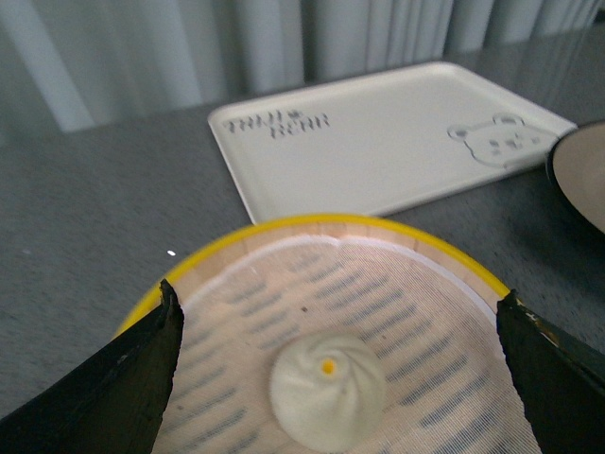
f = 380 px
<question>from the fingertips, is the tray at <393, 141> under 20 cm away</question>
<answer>No.</answer>
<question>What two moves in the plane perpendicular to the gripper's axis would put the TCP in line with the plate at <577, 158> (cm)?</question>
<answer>Right by 23.3 cm and down by 3.8 cm.</answer>
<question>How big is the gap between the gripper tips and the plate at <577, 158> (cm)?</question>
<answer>About 33.5 cm.</answer>
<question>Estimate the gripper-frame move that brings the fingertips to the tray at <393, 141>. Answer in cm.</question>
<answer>Right by 9.9 cm, down by 5.9 cm and forward by 35.8 cm.</answer>
